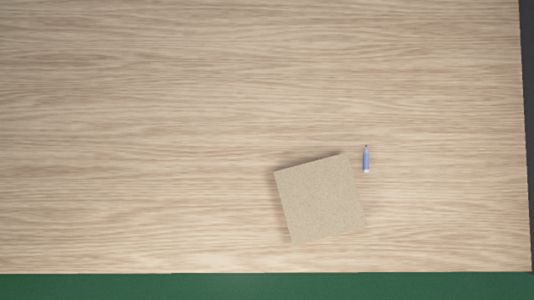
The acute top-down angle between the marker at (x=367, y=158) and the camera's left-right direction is 88°.
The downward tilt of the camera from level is 86°.
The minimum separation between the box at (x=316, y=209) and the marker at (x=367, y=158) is 41 millimeters.
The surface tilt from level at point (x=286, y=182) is 0°.
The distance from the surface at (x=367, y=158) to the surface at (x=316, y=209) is 224 millimeters.
